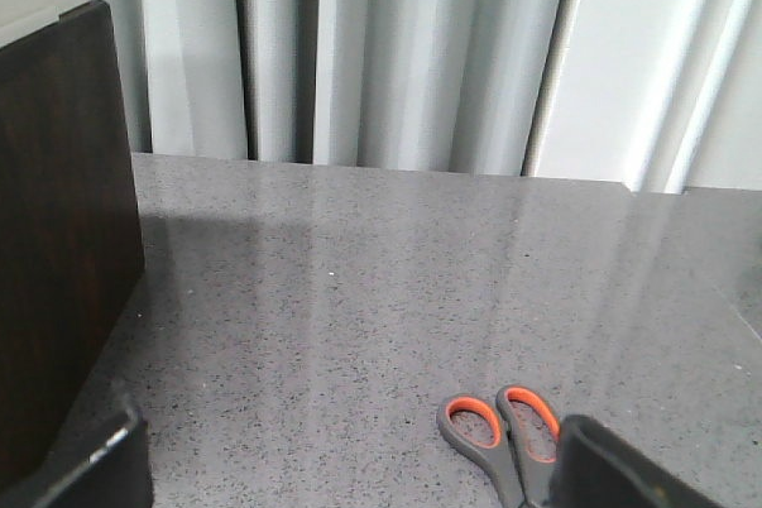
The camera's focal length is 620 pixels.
how far to strafe and how far to raise or lower to aim at the scissors at x=520, y=473
A. 9.3 cm right, 15.6 cm up
B. 9.3 cm right, 15.6 cm down
C. 9.3 cm left, 15.6 cm up
D. 9.3 cm left, 15.6 cm down

B. 9.3 cm right, 15.6 cm down

Along the gripper's forward direction, how far do the fingertips have left to the scissors at x=520, y=473?
A. 34.1 cm
B. 19.8 cm

B. 19.8 cm

